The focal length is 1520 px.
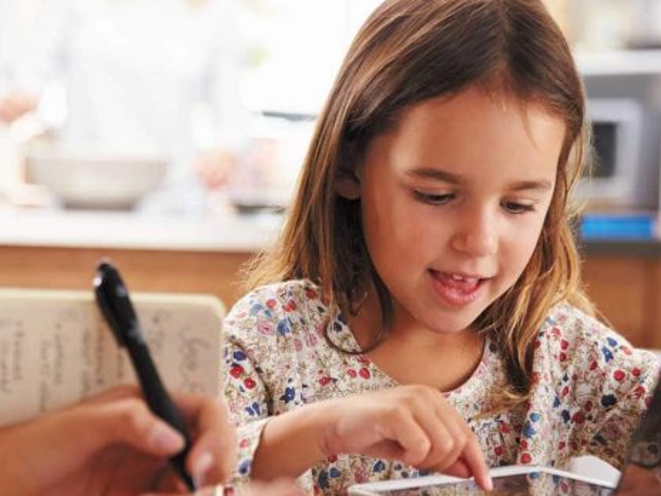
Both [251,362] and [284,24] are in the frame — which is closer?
[251,362]

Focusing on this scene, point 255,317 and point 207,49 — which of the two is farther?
point 207,49

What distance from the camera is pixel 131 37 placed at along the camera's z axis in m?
3.98

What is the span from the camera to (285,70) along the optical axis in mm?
5214

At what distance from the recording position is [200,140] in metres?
4.76

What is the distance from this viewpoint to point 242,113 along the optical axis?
4047 mm

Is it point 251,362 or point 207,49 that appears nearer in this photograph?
point 251,362

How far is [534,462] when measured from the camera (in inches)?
58.3

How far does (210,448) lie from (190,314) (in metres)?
0.08

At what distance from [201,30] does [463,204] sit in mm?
2640

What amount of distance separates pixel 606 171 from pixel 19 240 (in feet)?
8.60

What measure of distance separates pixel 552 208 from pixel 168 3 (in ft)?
8.18

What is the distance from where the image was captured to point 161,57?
401cm

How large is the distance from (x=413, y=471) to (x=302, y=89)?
382cm

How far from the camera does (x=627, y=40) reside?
15.2ft

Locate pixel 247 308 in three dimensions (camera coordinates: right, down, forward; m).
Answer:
(-0.08, 0.06, 1.54)

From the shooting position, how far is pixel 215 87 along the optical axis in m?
4.13

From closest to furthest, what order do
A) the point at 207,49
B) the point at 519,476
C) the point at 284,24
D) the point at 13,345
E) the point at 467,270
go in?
the point at 13,345
the point at 519,476
the point at 467,270
the point at 207,49
the point at 284,24

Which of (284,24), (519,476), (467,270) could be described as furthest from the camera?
(284,24)

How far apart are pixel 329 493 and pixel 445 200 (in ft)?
1.05

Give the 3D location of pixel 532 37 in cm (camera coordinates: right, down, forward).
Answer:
(20, -21, 154)

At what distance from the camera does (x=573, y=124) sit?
157 cm

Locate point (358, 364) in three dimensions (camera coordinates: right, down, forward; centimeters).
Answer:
(3, 12, 156)
